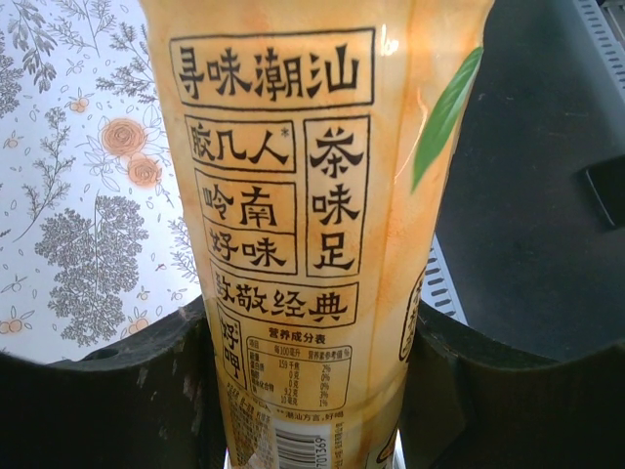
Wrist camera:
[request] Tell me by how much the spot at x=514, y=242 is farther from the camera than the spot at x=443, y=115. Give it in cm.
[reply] 35.2 centimeters
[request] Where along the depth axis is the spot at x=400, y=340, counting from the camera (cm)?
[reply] 8.7 centimeters
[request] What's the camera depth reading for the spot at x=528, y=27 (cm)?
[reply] 51.1 centimeters
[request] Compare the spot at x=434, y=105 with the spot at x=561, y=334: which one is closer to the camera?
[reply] the spot at x=434, y=105
